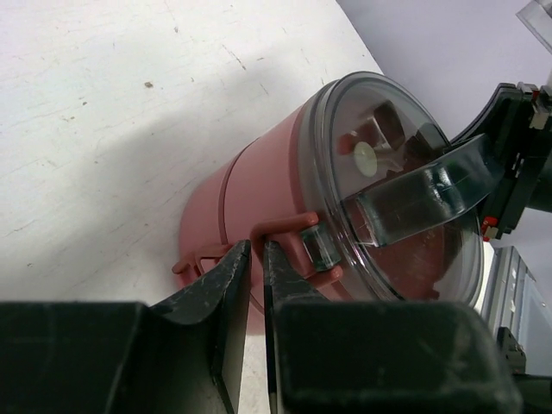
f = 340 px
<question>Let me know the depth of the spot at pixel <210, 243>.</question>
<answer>About 20.5 centimetres.</answer>
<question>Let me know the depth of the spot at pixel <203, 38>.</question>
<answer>About 32.8 centimetres.</answer>
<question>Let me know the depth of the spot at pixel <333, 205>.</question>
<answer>About 14.0 centimetres.</answer>
